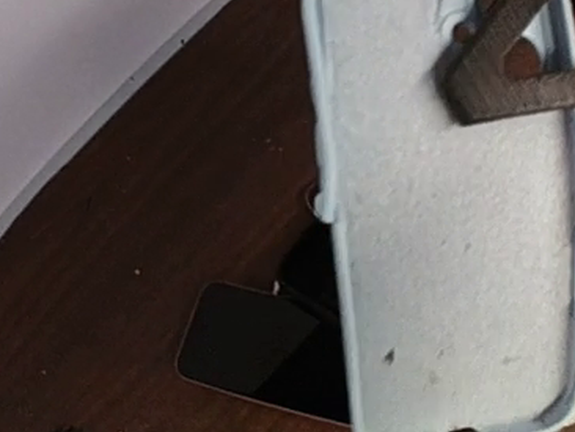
- Is the spot at (x=167, y=170) in excess of 0.21 m from the lens? True or false?
- True.
- What is the Euclidean distance between the spot at (x=520, y=423) and the spot at (x=569, y=280) (metres)? No need to be exact.
- 0.05 m.
- In this picture, how far from the camera is the spot at (x=413, y=255) (metres)? No need to be exact.
- 0.15 m.
- As seen in the photo, which lies farther from the camera: the spot at (x=569, y=280) or the spot at (x=242, y=69)?
- The spot at (x=242, y=69).
- Between the spot at (x=413, y=255) and the spot at (x=187, y=134), how far is it (metres)? No need to be exact.
- 0.32 m.
- i need the depth for the spot at (x=520, y=423)
In metres, please. No need to be exact.
- 0.15 m.
